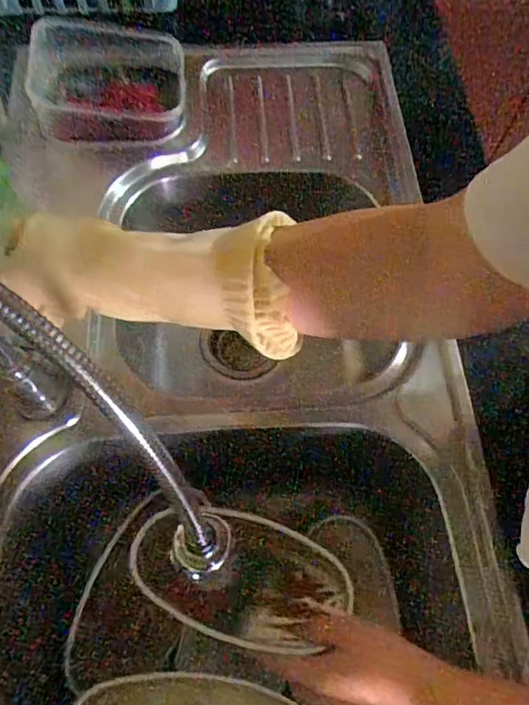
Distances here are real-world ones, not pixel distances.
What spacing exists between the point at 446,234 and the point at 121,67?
0.50 meters

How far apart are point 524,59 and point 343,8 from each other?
2.082 ft

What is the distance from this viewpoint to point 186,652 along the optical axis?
0.49m

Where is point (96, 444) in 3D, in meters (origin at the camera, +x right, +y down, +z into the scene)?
(-0.159, 0.088, 0.502)

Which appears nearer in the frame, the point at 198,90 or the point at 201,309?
the point at 201,309

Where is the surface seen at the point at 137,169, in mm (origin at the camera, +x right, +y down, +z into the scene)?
(-139, -200, 579)

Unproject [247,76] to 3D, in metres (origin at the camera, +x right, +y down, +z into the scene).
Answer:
(-0.022, -0.364, 0.696)

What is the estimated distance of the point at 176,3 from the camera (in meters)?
0.75

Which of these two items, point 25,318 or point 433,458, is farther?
point 433,458

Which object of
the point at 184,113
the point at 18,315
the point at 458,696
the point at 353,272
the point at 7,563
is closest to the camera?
the point at 18,315

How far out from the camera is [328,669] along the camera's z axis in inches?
16.62

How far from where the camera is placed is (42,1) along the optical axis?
696 millimetres

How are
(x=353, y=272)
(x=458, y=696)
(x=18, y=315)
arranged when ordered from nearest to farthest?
(x=18, y=315) → (x=353, y=272) → (x=458, y=696)

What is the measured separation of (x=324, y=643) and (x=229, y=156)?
533 mm

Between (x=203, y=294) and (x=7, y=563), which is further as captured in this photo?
(x=7, y=563)

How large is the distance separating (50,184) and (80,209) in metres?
0.04

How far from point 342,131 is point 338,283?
1.546 feet

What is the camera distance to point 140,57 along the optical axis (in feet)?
2.10

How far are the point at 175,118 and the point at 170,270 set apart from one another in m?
0.34

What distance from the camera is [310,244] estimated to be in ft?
1.14

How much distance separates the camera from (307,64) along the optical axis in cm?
70.2

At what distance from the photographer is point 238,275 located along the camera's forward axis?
338 millimetres

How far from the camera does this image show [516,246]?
0.28 meters
